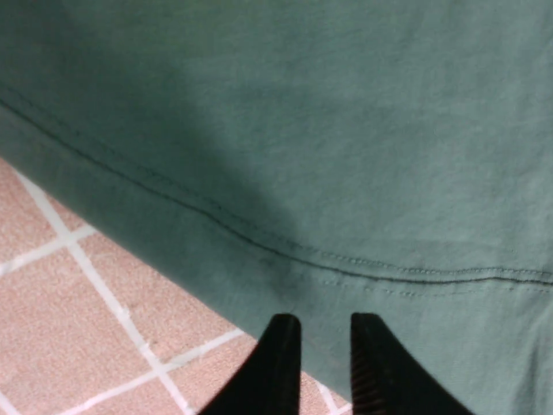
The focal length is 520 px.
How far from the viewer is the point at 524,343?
0.18m

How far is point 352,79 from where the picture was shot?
5.30 inches

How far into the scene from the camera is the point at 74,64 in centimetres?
11.8

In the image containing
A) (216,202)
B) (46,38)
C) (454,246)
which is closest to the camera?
(46,38)

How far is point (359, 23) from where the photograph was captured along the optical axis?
0.427ft

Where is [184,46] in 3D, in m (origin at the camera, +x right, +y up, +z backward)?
(-0.021, 0.037, -0.122)

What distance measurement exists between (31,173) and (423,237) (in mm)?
107

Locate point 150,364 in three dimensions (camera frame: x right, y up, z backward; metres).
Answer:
(-0.037, -0.046, -0.156)

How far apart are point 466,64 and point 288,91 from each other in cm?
5.0

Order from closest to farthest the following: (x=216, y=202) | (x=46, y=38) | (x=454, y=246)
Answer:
(x=46, y=38)
(x=216, y=202)
(x=454, y=246)

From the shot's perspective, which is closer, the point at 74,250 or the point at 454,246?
the point at 74,250

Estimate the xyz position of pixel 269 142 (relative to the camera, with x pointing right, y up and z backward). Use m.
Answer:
(-0.002, 0.017, -0.135)

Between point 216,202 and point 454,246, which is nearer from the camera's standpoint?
point 216,202

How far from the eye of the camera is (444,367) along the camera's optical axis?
6.86 inches

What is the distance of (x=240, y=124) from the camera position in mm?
131

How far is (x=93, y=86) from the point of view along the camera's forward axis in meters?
0.12

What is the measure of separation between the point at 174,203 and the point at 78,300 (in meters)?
0.04

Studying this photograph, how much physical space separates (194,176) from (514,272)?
10.9 centimetres

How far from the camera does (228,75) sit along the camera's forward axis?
126 millimetres

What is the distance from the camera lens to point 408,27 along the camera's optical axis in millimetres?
133

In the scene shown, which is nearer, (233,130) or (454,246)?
(233,130)

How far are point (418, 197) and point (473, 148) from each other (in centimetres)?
2.1

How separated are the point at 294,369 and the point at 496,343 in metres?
0.11
